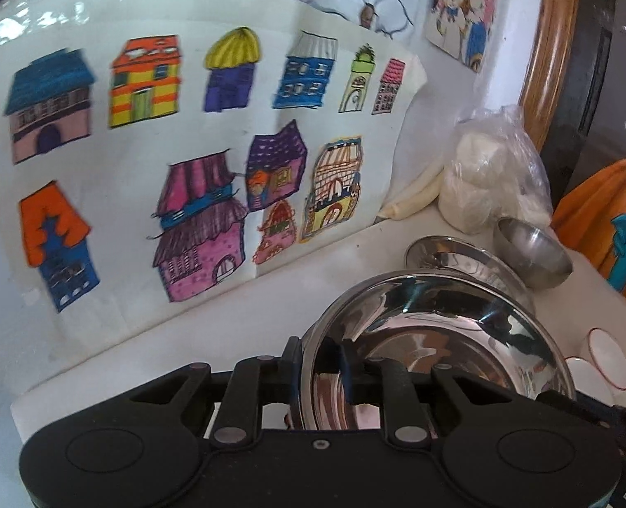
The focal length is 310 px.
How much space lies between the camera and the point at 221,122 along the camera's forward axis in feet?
0.576

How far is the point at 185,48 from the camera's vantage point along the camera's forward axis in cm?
13.0

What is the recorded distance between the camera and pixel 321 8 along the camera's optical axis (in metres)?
0.169

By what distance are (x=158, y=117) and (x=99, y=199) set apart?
0.055m

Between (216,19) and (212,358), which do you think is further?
(212,358)

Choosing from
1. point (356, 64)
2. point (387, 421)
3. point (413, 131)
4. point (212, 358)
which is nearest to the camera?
point (387, 421)

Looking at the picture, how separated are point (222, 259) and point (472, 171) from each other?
0.332m

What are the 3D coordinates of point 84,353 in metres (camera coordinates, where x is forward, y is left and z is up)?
(0.170, 0.167, -0.069)

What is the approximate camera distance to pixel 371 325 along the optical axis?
17.1 centimetres

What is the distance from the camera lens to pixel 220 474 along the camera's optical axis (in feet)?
0.151

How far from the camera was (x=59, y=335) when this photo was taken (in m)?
0.150

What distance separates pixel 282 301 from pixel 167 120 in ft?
0.545

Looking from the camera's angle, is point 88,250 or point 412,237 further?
point 412,237

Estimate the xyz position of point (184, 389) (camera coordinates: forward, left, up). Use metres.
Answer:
(0.076, 0.037, -0.038)

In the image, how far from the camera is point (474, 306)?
0.177 metres

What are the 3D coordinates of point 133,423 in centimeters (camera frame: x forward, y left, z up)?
(5.5, 4.3, -3.9)

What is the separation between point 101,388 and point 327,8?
0.311m

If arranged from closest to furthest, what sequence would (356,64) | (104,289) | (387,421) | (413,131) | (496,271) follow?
1. (387,421)
2. (104,289)
3. (356,64)
4. (496,271)
5. (413,131)

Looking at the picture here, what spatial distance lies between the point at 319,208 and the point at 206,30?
0.637ft

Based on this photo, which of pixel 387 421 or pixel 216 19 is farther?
pixel 216 19

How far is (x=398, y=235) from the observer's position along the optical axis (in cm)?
36.5

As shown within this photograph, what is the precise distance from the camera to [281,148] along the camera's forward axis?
0.728 ft

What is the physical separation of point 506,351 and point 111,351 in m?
0.276
